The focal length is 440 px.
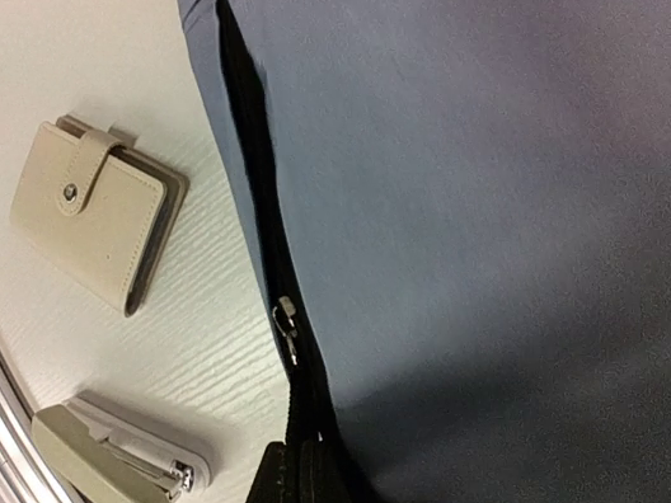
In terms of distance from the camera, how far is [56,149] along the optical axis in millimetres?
201

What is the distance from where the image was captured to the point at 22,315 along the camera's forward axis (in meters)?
0.23

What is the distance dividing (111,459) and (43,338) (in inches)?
3.92

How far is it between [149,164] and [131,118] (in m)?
0.03

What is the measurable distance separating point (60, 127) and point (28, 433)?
0.21 metres

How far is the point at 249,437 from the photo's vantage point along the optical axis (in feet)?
0.69

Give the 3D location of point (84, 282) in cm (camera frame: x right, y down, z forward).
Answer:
(-13.2, 1.7, 20.5)

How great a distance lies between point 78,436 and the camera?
7.65 inches

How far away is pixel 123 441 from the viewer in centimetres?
21.1

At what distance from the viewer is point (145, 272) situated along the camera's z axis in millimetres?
207

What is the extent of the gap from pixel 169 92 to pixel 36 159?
9.0cm

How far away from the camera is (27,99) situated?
0.22 m

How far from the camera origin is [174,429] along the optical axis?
0.721 ft

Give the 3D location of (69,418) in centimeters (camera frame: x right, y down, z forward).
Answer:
(-14.9, 9.7, 20.5)

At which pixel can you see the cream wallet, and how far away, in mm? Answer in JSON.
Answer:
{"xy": [97, 214], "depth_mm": 198}

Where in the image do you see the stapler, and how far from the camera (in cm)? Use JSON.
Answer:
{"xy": [118, 471], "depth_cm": 17.9}
